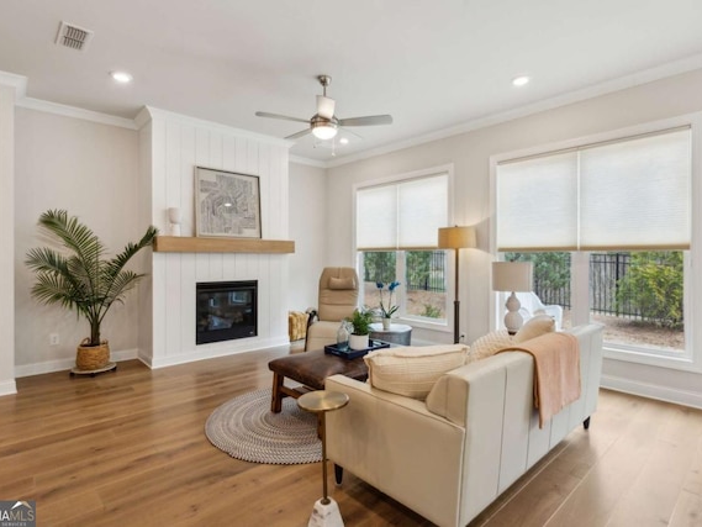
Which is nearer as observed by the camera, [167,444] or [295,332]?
[167,444]

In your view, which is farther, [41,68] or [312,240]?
[312,240]

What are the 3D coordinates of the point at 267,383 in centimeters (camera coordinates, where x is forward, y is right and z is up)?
(381, -84, -119)

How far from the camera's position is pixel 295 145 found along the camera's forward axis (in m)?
5.68

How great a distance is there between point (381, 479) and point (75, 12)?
11.4ft

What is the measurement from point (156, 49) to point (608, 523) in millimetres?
4219

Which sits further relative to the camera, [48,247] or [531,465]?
[48,247]

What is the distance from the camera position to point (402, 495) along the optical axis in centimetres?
173

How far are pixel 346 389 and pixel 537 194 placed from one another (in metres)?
3.28

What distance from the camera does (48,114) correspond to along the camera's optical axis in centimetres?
416

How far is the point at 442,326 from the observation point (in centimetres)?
502

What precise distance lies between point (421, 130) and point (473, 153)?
76cm

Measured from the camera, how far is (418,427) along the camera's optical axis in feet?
5.34

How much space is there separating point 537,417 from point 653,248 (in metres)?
2.34

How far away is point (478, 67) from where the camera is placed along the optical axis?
3.31 meters

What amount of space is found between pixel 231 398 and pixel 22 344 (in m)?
2.49

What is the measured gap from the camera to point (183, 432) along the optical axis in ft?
9.02

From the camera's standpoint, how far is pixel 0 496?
2.01m

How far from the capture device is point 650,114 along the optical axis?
337 centimetres

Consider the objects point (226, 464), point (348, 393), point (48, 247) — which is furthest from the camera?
point (48, 247)

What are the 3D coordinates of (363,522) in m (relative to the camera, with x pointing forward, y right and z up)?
(1.81, 0.06, -1.23)

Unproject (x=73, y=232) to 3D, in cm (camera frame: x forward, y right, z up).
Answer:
(416, -302, 33)

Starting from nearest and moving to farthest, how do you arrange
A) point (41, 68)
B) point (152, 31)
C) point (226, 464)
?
point (226, 464), point (152, 31), point (41, 68)
